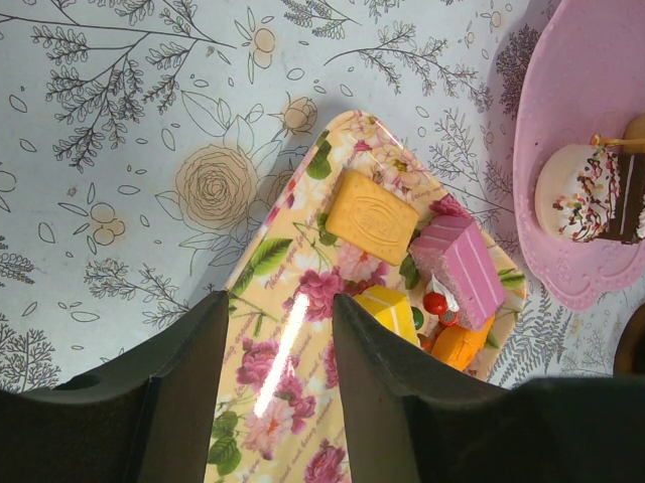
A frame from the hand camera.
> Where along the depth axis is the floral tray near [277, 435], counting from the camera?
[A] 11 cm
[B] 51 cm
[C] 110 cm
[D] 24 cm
D
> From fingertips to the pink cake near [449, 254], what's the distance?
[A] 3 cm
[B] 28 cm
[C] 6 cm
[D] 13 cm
D
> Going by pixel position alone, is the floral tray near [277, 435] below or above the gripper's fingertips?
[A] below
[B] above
A
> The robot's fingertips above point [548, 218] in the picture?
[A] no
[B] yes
A
